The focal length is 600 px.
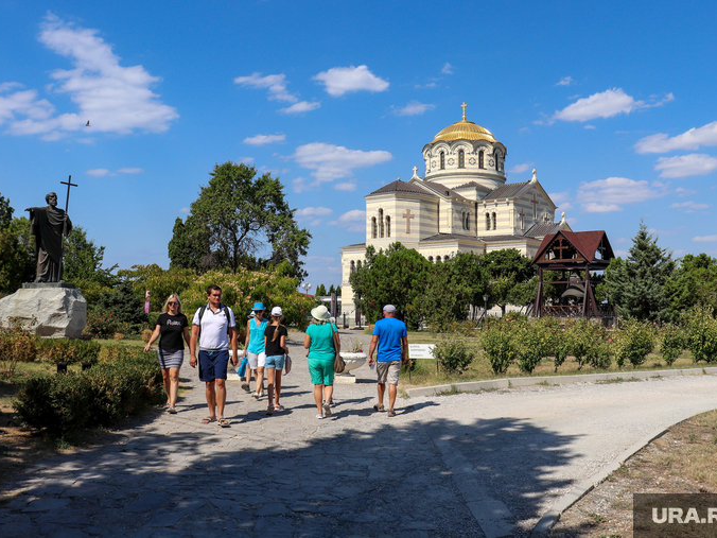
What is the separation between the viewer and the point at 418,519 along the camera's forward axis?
5031 mm

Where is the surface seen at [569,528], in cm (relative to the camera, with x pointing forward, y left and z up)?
(482, -168, -208)

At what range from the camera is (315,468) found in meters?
6.50

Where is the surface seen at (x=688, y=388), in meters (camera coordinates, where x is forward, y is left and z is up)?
(12.99, -7.10, -2.58)

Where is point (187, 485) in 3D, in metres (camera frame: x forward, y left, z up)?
(5.76, 1.64, -2.08)

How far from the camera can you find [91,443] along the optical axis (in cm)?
730

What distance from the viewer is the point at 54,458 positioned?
21.4 feet

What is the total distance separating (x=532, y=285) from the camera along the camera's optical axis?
45876 mm

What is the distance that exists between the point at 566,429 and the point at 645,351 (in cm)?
967

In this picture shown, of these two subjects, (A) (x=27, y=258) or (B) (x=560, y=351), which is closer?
(B) (x=560, y=351)

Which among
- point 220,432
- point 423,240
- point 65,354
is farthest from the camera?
point 423,240

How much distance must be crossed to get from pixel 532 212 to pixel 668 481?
5281 cm

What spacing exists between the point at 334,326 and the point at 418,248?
4254cm

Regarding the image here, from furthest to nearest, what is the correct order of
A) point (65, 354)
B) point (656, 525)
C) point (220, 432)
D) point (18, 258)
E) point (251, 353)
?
point (18, 258), point (65, 354), point (251, 353), point (220, 432), point (656, 525)

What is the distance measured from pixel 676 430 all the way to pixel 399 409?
4150mm

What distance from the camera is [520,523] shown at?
196 inches

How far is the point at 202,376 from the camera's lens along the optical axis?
8352mm

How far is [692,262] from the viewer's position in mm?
49445

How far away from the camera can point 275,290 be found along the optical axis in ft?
69.8

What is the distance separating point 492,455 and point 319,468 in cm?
208

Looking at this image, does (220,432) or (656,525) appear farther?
(220,432)

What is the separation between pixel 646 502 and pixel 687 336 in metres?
13.9

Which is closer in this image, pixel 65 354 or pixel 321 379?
pixel 321 379
